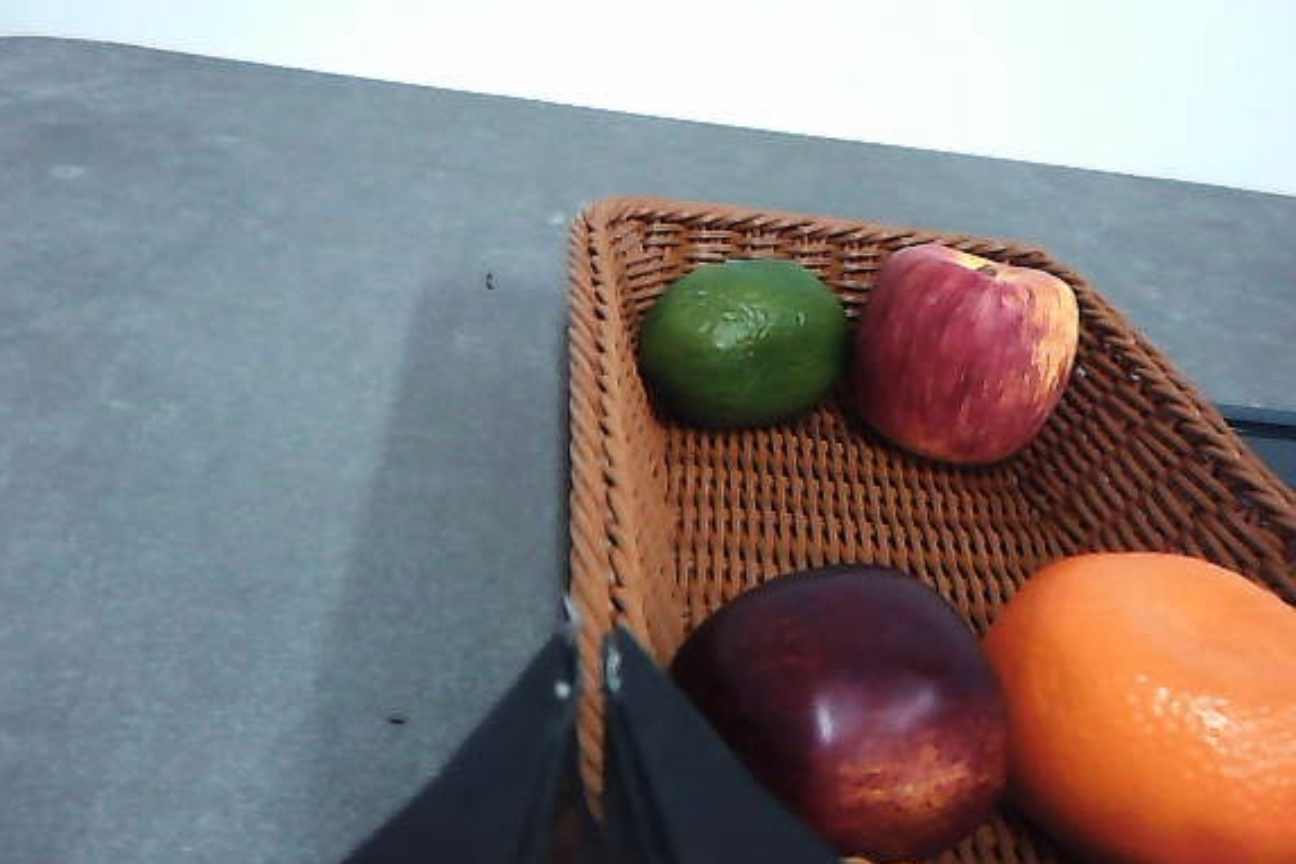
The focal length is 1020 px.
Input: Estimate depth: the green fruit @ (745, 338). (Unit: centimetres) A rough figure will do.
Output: 33
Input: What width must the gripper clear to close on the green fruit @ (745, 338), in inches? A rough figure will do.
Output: 3
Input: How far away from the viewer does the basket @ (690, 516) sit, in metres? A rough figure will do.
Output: 0.32
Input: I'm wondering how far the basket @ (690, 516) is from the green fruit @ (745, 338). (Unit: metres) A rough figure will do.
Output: 0.06
